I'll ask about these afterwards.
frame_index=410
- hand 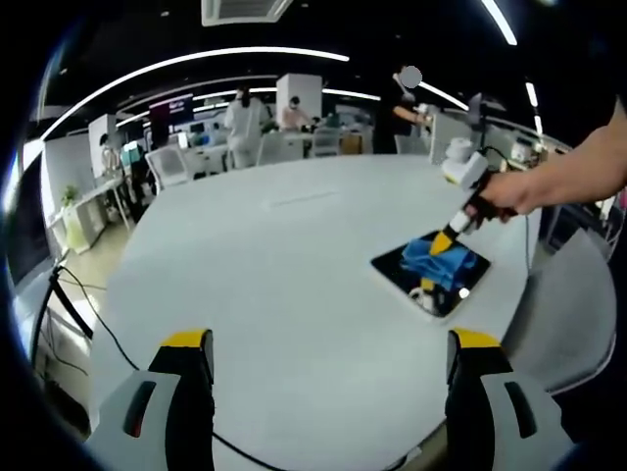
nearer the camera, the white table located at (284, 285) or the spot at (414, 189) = the white table located at (284, 285)
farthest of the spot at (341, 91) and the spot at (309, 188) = the spot at (341, 91)
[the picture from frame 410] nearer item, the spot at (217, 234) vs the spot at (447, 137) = the spot at (217, 234)
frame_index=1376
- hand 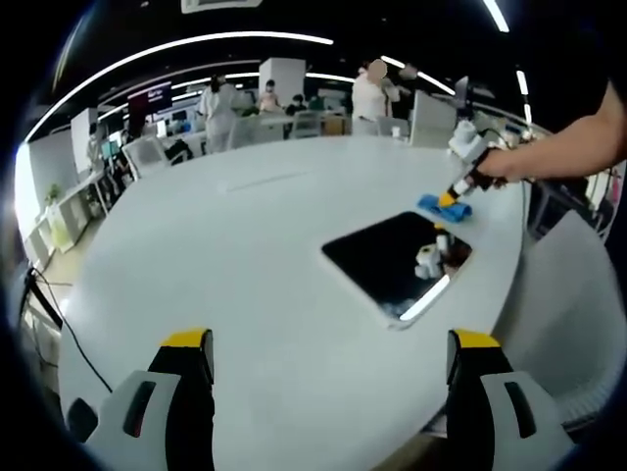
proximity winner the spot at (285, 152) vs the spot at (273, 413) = the spot at (273, 413)
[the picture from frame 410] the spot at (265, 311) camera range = 10 inches
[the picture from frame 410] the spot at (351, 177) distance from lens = 33 inches
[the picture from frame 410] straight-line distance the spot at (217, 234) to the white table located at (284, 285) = 10 inches
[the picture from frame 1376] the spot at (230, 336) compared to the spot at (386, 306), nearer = the spot at (230, 336)
